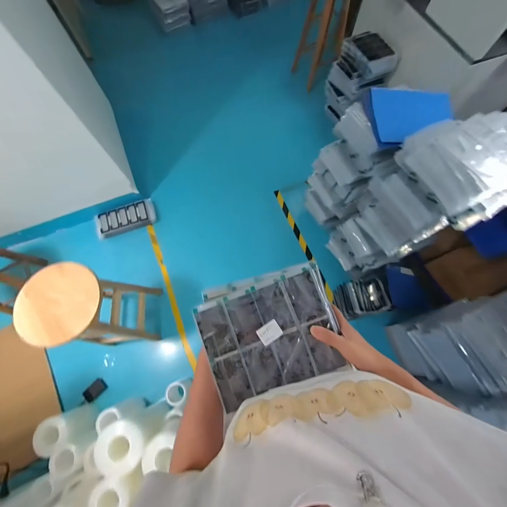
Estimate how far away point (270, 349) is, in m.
0.41
